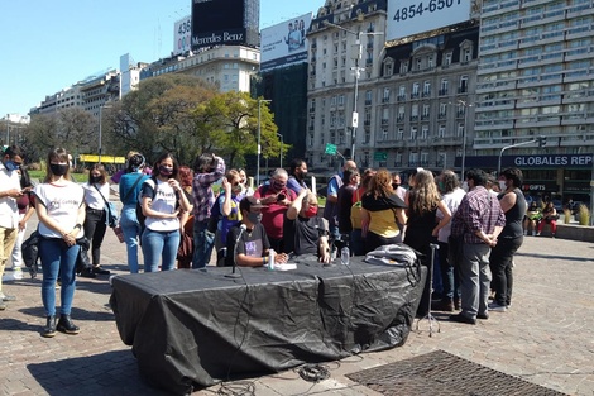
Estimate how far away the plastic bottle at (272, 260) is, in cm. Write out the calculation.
Endpoints: (272, 248), (270, 269)
Physical span ≈ 18.8 cm
Span in the image = sqrt((272 - 270)^2 + (269 - 248)^2) = 21 px
Focal length ≈ 500 px
Depth = focal length * physical span / span in the image = 500 * 18.8 / 21 = 447.6 cm
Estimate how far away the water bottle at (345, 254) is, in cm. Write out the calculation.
Endpoints: (345, 246), (345, 265)
Physical span ≈ 18.6 cm
Span in the image = 265 - 246 = 19 px
Depth = focal length * physical span / span in the image = 500 * 18.6 / 19 = 489.5 cm
